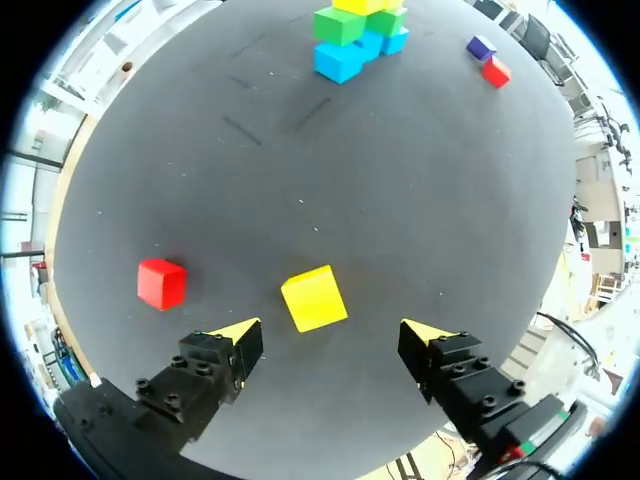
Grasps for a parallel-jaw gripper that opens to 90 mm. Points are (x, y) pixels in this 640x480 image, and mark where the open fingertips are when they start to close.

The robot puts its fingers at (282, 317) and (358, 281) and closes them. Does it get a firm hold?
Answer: Yes

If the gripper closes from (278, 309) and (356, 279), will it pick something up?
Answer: Yes

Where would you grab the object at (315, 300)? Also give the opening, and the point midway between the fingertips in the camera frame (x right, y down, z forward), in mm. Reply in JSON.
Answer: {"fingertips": [[278, 305], [353, 280]], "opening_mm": 52, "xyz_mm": [-9, 32, 135]}

